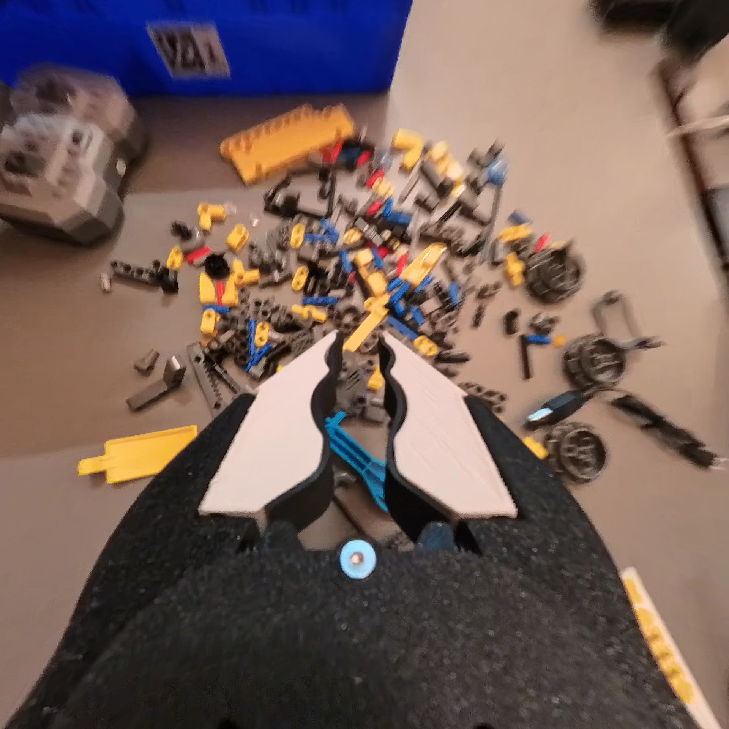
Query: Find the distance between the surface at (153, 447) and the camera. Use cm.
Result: 18.6 cm
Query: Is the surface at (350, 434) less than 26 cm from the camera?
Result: yes
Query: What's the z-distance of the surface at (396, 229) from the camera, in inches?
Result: 8.3 in
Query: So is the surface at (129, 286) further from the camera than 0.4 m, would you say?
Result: no
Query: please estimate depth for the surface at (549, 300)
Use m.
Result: 0.222 m
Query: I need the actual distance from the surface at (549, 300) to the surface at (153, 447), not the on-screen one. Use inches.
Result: 11.1 in
